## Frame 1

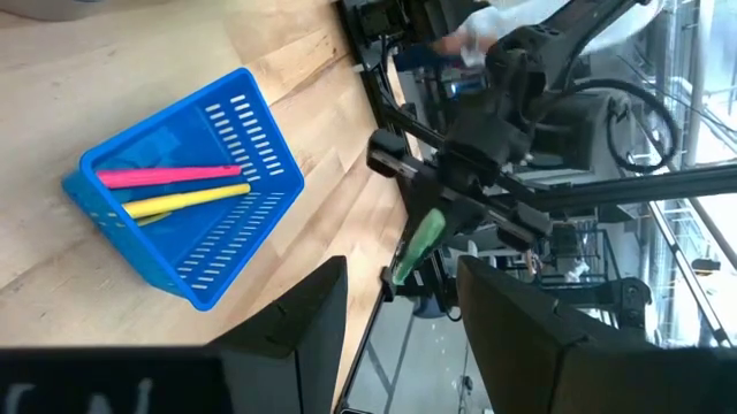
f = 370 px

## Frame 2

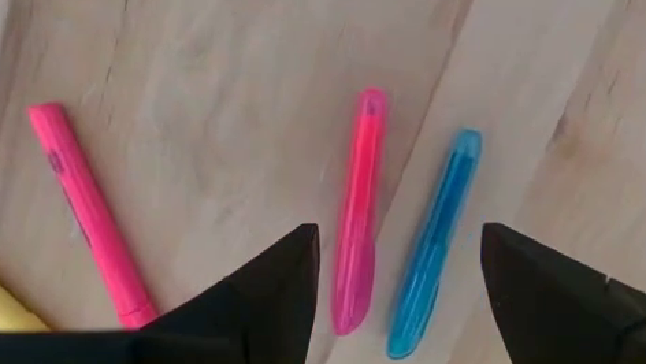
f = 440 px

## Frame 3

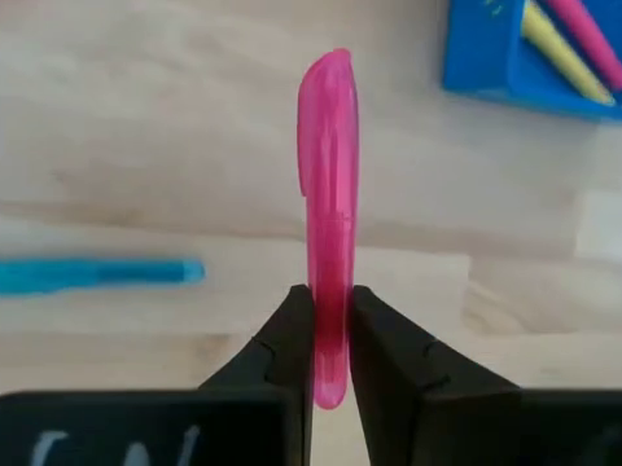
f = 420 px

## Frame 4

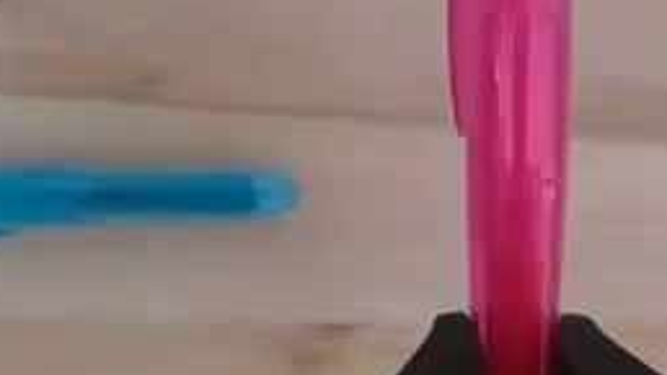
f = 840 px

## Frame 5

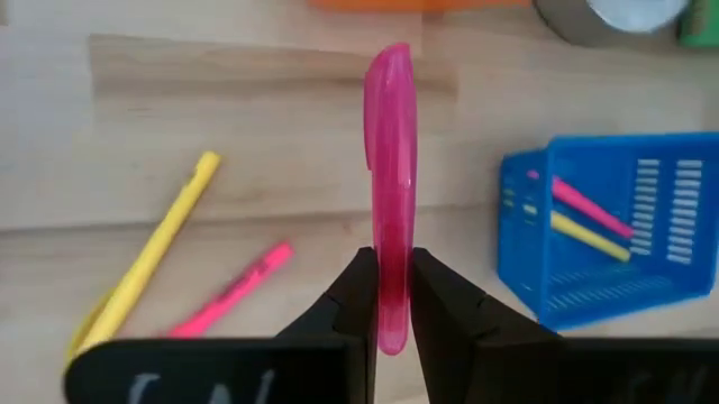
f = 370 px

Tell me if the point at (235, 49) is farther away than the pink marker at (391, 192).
Yes.
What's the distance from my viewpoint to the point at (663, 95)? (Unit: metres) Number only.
0.293
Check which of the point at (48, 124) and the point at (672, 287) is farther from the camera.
point at (672, 287)
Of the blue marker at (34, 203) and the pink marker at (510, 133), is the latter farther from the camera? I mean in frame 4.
No.
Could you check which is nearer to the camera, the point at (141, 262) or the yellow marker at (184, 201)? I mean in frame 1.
point at (141, 262)
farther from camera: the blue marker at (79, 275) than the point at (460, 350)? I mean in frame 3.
No.
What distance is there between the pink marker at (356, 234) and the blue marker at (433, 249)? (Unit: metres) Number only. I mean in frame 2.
0.028
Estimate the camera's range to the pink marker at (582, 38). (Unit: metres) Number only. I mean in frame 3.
0.232
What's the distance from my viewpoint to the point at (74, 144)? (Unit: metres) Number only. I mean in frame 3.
0.158
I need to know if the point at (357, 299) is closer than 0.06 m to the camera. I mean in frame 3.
No.
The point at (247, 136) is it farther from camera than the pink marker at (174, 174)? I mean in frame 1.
Yes.
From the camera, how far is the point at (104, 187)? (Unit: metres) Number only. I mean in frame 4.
0.171
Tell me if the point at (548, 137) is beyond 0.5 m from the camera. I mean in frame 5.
No.
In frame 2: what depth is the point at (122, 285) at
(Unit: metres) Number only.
0.160
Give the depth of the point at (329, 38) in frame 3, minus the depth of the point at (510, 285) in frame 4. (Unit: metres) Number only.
0.095
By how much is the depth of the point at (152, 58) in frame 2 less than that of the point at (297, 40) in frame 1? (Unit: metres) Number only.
0.316
